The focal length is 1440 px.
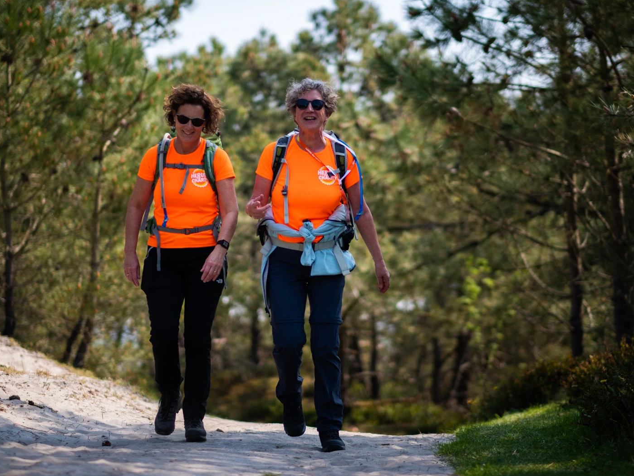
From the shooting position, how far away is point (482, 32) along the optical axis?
53.4 feet

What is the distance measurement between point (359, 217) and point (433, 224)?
70.3ft

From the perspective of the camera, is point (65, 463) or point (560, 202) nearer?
point (65, 463)

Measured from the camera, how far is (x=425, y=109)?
17569 millimetres

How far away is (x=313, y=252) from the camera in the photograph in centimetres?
925

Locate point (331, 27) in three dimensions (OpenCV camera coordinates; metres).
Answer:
(0.40, -5.58, 38.19)

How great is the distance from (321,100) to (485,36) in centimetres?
715

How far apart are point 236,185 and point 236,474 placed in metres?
34.4

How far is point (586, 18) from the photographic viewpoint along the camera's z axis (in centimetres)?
1502

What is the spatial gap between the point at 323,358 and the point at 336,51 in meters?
29.5

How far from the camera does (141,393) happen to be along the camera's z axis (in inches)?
620

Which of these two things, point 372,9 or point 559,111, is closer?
point 559,111

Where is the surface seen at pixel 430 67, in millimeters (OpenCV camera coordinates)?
(1386, -2090, 17726)

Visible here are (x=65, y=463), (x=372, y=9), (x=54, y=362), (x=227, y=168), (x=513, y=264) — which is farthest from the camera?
(x=372, y=9)

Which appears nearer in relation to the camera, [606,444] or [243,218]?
[606,444]

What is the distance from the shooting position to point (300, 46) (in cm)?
4074

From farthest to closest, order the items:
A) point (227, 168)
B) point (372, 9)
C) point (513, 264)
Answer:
point (372, 9) > point (513, 264) > point (227, 168)

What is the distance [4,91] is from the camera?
16.7m

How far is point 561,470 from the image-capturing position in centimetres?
791

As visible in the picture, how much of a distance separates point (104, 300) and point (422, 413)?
11167 mm

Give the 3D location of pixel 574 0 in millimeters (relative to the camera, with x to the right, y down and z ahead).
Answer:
(2534, -2332, 14236)

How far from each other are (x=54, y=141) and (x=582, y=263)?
25.9 ft

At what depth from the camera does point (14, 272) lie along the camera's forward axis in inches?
790
